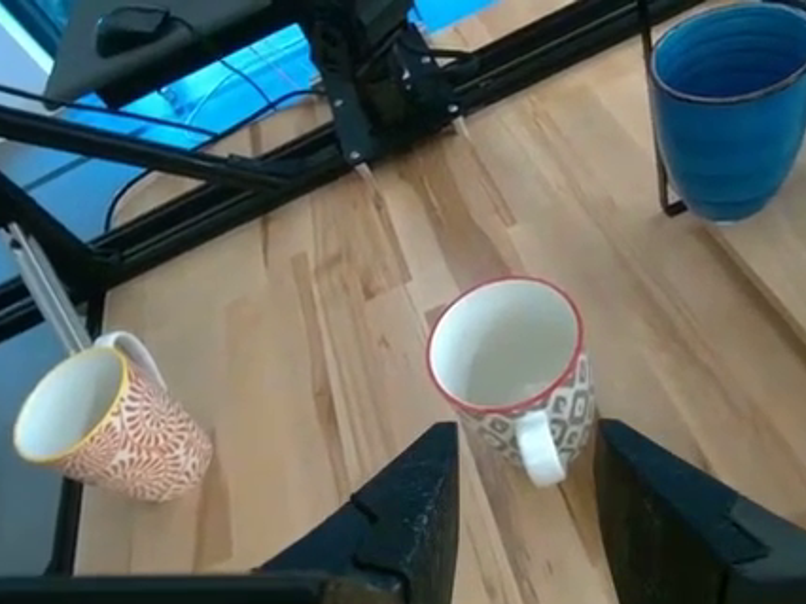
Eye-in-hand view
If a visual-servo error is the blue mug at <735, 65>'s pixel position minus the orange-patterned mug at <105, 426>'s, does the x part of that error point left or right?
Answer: Right.
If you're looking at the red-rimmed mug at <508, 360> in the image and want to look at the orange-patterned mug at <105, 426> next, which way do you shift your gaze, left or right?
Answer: Left.
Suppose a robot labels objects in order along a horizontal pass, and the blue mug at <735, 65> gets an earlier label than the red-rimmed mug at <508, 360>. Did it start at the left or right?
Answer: Right.
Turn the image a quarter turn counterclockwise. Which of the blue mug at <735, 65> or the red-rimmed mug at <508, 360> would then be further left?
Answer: The blue mug.
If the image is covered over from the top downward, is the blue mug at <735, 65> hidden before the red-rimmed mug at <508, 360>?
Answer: Yes.
